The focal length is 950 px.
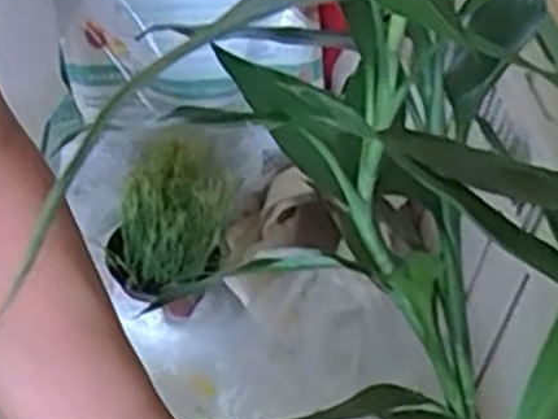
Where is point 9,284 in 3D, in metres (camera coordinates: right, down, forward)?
(-0.122, 0.034, 0.419)

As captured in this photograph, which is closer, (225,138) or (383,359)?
(383,359)

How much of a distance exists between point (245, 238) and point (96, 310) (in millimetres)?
353

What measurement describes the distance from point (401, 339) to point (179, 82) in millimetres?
252

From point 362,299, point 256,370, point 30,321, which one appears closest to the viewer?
point 30,321

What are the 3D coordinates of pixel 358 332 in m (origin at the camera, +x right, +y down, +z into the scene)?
(0.055, 0.086, 0.667)

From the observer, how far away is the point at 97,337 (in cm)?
42.8

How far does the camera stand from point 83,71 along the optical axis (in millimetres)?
697

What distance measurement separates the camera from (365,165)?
462 millimetres

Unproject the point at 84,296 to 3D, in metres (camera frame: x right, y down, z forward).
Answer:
(-0.089, 0.040, 0.430)

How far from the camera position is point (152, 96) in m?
0.710

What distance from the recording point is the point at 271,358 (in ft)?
2.396

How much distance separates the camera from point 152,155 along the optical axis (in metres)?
0.706

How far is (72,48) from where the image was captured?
2.271 feet

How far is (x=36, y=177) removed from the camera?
0.425 meters

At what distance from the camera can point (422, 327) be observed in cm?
48.8

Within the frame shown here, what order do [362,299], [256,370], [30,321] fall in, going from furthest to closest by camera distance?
[256,370] → [362,299] → [30,321]

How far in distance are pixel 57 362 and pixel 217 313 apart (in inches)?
12.91

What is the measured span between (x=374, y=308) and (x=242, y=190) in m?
0.176

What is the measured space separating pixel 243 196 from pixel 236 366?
0.460 feet

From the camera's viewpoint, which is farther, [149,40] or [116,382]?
[149,40]

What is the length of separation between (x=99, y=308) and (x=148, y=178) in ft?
0.815

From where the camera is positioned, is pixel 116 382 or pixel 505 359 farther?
pixel 505 359
